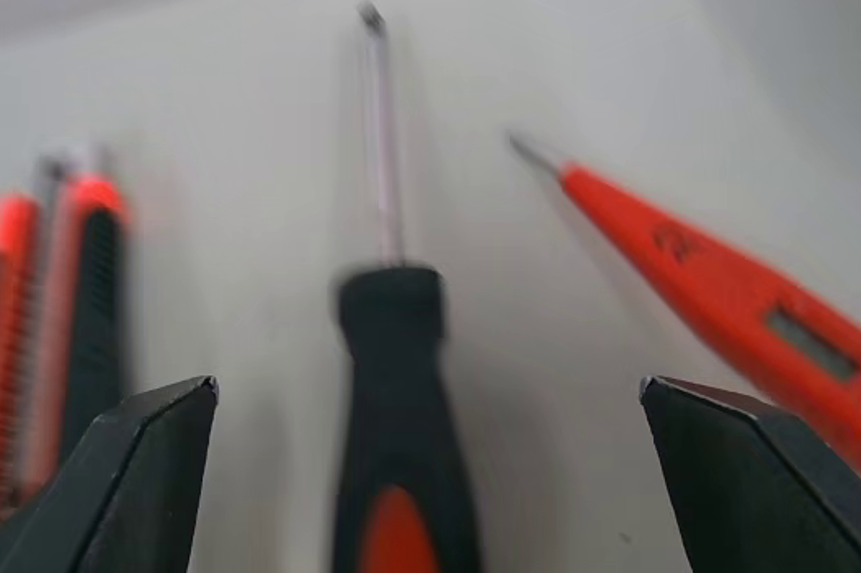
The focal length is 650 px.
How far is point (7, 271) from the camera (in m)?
0.15
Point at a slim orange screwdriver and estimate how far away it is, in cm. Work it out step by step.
Location: (820, 364)
Edge pixels: (694, 332), (755, 259)
Size in the image = sqrt((755 - 694)^2 + (332 - 259)^2) = 95 px
Physical size: about 1.8 cm
Depth = focal length * physical size / size in the image = 650 * 1.8 / 95 = 12.3 cm
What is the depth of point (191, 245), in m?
0.16
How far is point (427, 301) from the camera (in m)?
0.12
